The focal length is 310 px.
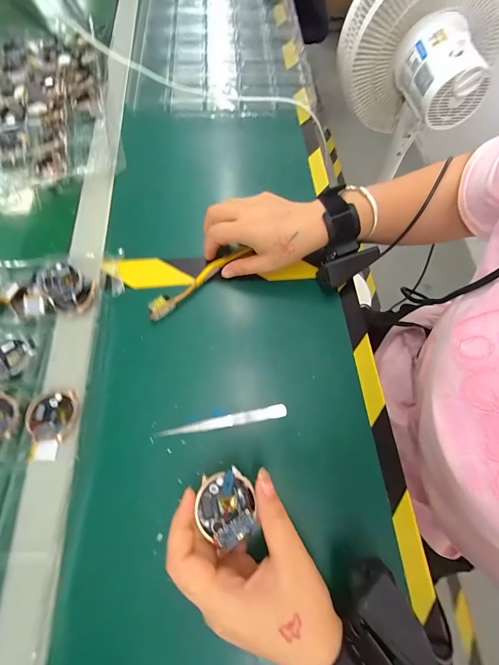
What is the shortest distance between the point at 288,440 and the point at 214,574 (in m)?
0.16

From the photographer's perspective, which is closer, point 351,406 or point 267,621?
point 267,621

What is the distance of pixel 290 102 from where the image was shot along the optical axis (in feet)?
1.57

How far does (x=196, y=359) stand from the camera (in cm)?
36.1

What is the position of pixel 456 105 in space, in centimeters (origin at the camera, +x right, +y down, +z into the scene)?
(34.8, -38.2, 51.3)

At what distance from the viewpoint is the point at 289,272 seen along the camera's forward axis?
366 mm

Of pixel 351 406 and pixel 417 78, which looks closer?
pixel 351 406

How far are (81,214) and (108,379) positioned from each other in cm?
21.8

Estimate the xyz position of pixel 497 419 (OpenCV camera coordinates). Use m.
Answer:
(0.175, 0.061, 0.215)

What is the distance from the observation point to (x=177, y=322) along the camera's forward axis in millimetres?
360

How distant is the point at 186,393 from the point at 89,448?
0.11m

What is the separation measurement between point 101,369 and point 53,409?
0.181 ft

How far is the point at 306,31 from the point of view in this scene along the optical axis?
1.30 metres

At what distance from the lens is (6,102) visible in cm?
48.4

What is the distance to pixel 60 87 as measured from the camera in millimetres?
499

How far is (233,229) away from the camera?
0.32 metres

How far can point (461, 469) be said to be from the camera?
224 millimetres

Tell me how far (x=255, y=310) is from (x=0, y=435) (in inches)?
11.06

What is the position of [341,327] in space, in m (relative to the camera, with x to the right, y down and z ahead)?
(0.110, -0.006, 0.365)

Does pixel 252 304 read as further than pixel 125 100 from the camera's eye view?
No

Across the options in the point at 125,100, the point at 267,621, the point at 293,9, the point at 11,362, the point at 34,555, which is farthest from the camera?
the point at 293,9

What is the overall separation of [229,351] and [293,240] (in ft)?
0.49

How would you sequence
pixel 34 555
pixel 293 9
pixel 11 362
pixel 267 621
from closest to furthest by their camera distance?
1. pixel 267 621
2. pixel 34 555
3. pixel 11 362
4. pixel 293 9
